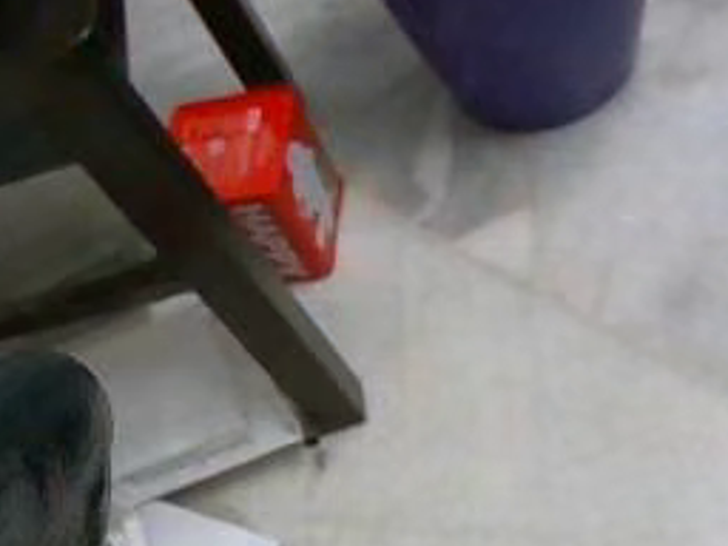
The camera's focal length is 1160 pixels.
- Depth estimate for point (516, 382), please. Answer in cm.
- 89.5cm.
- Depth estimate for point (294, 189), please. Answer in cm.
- 95.3cm.
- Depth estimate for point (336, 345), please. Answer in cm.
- 96.6cm.
